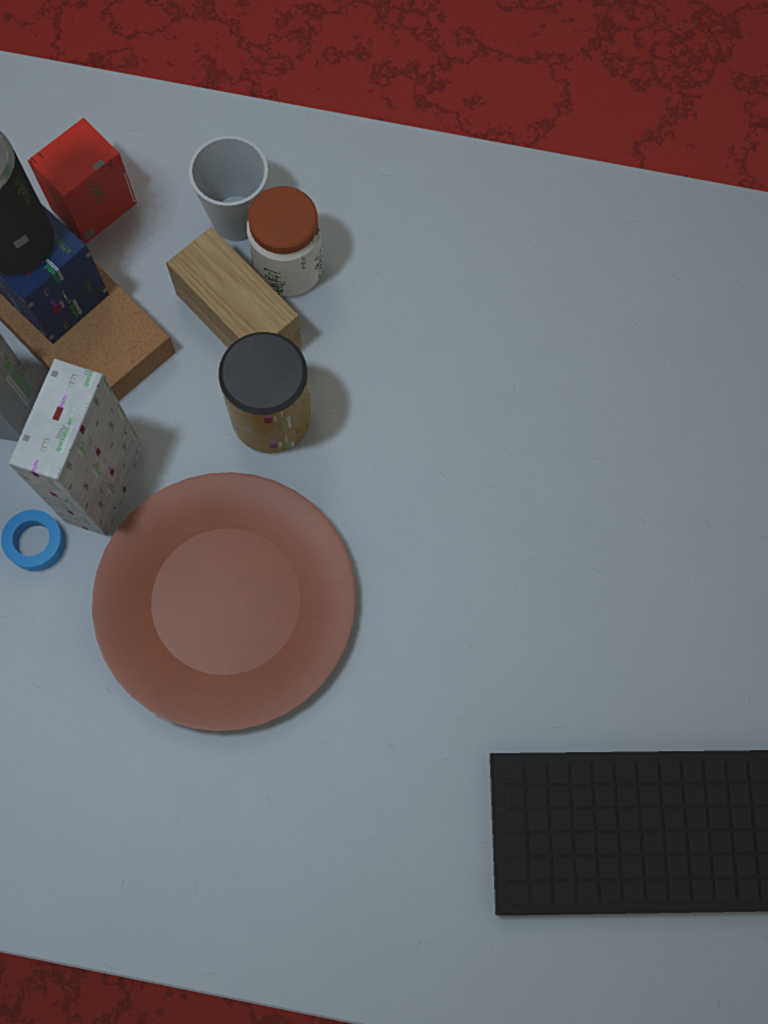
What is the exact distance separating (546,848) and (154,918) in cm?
32.7

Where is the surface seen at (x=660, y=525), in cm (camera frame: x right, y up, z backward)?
(25.1, -1.2, -101.4)

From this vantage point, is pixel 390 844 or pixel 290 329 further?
pixel 290 329

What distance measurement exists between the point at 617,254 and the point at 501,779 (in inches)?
20.24

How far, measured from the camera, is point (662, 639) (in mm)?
987

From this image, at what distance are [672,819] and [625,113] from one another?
1437 millimetres

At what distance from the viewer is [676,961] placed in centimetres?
91.6

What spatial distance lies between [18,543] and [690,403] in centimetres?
62.9

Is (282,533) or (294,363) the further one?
(282,533)

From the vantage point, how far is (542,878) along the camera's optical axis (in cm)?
91.4

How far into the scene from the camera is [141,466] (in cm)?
101.5

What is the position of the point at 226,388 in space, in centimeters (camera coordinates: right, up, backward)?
(-13.0, 10.2, -92.0)

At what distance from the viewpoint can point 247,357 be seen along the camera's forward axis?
927 mm

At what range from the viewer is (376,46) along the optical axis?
78.77 inches

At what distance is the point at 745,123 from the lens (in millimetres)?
1981

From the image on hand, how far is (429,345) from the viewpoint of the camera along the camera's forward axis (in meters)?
1.054
